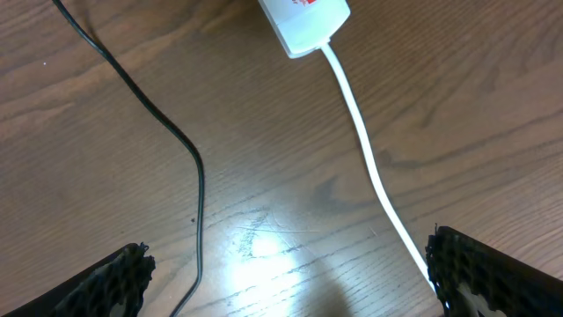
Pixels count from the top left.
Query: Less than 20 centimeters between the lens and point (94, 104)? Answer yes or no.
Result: no
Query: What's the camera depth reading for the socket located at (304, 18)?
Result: ~24.4 centimeters
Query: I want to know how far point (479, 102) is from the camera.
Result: ~28.6 centimeters
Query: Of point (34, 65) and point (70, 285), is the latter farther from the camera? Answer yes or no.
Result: no
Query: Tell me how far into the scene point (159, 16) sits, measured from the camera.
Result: ~26.2 centimeters
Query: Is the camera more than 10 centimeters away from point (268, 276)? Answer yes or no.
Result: yes
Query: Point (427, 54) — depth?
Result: ~27.8 centimeters
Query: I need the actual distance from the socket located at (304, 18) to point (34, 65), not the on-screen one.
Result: ~25.2 centimeters
